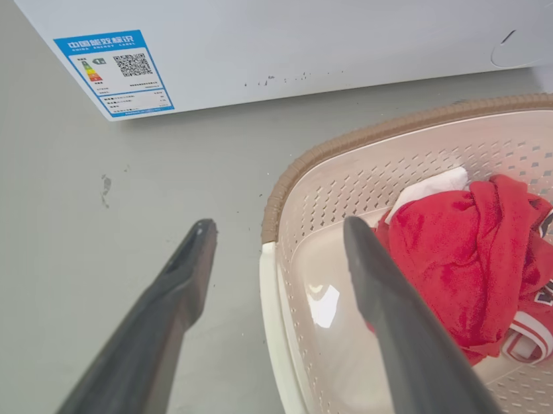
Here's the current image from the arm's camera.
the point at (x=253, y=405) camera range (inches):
12.7
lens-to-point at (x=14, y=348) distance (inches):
13.8
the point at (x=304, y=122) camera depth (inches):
16.7
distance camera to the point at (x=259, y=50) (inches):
12.1
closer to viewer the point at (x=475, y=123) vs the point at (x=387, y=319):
point at (x=387, y=319)
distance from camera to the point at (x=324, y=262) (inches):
14.0
